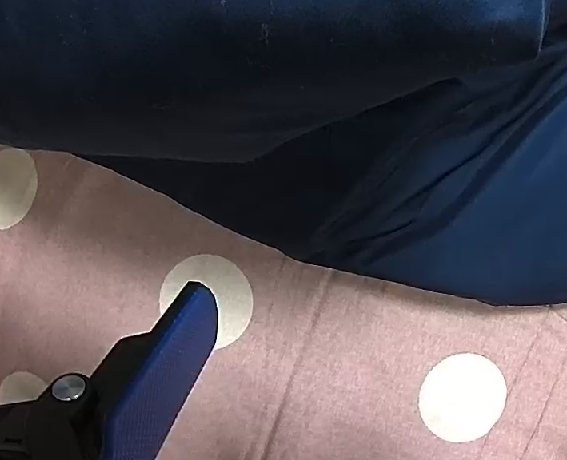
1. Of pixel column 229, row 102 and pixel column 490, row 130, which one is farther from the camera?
It would be pixel column 490, row 130.
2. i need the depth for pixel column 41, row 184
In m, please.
About 0.351 m.
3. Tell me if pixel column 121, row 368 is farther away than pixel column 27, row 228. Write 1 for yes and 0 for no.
0
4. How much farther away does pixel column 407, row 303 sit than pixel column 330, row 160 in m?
That's about 0.061 m.
